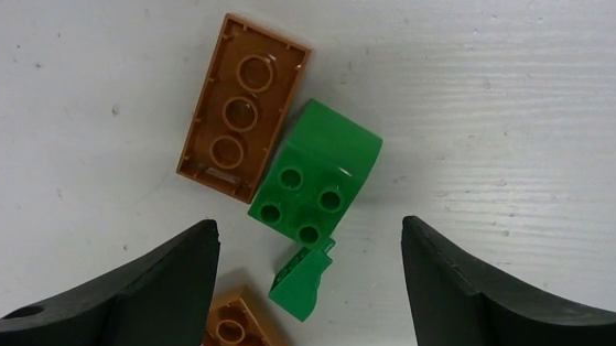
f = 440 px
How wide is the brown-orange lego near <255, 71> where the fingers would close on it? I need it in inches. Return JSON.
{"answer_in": 1.2}
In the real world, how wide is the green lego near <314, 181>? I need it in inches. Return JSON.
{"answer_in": 1.2}
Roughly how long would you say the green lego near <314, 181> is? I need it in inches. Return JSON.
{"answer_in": 1.9}
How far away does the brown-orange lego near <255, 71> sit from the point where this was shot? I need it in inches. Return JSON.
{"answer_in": 6.1}
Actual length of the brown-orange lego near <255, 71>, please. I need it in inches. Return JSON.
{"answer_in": 2.6}
